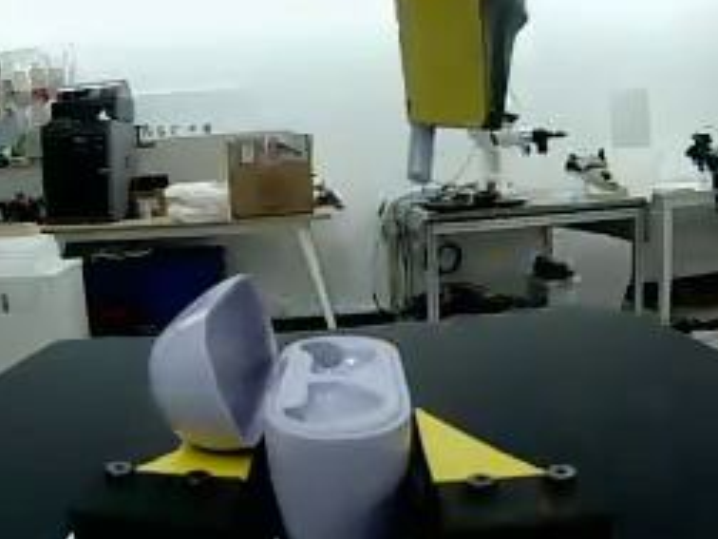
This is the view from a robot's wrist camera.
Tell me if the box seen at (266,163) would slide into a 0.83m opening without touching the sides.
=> Yep
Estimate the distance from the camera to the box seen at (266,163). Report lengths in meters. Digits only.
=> 2.44
